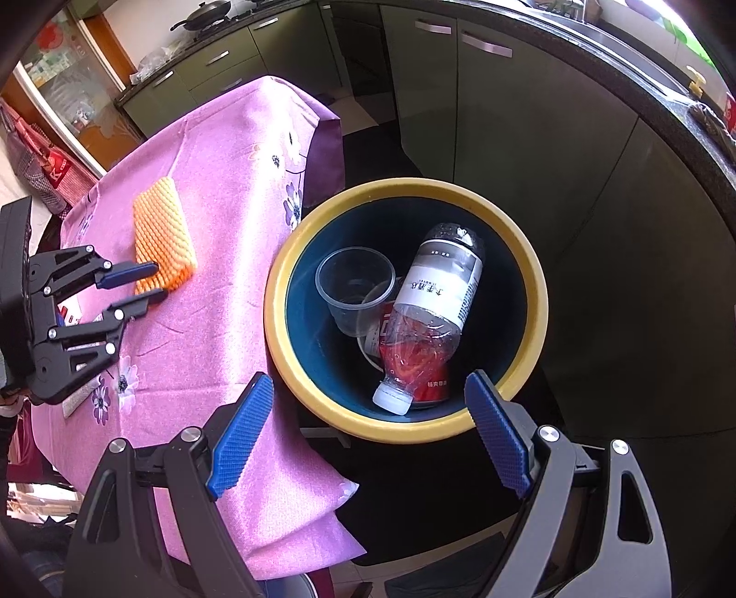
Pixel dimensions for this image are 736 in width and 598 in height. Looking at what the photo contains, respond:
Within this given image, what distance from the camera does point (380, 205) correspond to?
269 mm

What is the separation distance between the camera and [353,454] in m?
0.75

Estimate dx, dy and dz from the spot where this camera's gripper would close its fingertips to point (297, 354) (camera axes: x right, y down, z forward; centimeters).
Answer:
(-5.6, 0.5, 9.3)

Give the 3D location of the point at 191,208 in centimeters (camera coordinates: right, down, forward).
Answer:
(-17.6, -9.7, 23.6)

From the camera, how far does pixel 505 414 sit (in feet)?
0.26

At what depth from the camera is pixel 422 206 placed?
0.26 meters

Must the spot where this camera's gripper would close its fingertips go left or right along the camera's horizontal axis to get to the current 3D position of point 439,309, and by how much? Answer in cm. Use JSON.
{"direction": "right", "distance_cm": 5.8}

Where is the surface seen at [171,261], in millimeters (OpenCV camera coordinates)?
(-159, -35, 191)

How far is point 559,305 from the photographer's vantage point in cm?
50.7

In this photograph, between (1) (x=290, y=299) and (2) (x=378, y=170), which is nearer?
(1) (x=290, y=299)

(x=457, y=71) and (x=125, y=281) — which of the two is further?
(x=457, y=71)

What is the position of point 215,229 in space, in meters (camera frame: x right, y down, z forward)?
(-0.130, -0.064, 0.214)

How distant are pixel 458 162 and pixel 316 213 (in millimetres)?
606

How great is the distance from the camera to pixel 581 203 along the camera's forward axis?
0.33 meters

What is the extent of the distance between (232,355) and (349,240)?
0.566 ft

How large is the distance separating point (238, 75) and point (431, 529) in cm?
222.9

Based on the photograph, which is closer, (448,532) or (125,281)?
(125,281)

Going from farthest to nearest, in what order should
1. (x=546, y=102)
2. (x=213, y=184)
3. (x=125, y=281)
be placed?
1. (x=546, y=102)
2. (x=213, y=184)
3. (x=125, y=281)

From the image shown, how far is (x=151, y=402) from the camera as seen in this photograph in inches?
6.48

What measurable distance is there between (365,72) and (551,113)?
1.01 meters

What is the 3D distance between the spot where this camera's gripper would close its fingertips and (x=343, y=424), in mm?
72

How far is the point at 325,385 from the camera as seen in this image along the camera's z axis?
0.23m

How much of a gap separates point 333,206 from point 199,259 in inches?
5.14

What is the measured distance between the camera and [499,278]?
0.789 ft

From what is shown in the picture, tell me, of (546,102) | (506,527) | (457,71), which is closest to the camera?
(546,102)

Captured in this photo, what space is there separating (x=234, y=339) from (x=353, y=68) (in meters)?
1.46

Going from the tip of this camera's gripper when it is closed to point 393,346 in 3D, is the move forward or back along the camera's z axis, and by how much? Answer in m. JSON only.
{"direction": "forward", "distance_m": 0.106}
